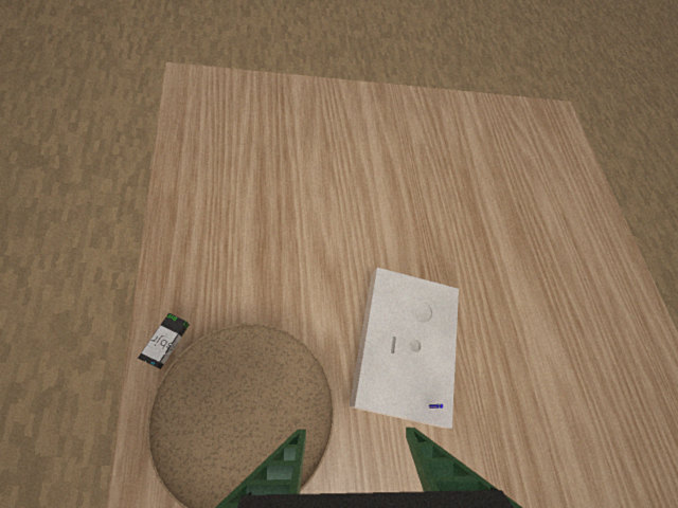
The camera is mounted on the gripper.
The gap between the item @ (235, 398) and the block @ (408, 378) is 2 cm.
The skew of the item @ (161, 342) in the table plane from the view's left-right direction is 66 deg.
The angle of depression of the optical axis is 64 deg.
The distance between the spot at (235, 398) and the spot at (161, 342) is 10 cm.
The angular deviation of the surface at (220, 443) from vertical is 90 deg.
